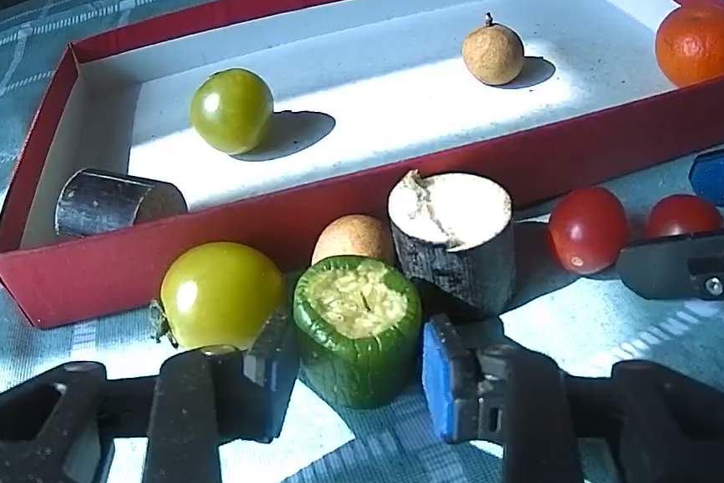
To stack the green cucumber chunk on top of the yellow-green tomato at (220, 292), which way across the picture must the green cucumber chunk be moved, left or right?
Left.

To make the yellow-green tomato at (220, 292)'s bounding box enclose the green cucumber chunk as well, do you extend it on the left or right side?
Right.

